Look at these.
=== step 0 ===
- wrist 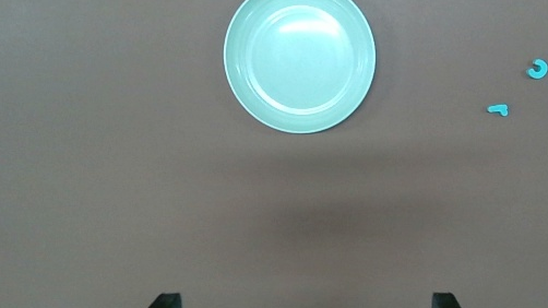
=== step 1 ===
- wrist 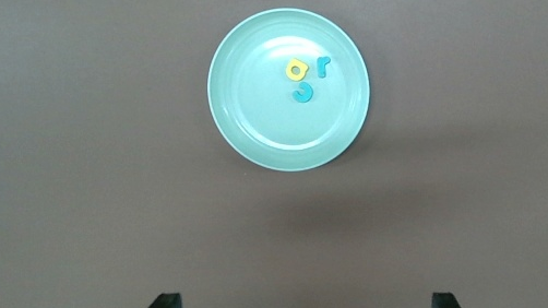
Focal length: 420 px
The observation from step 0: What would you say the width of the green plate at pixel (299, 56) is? 0.198 m
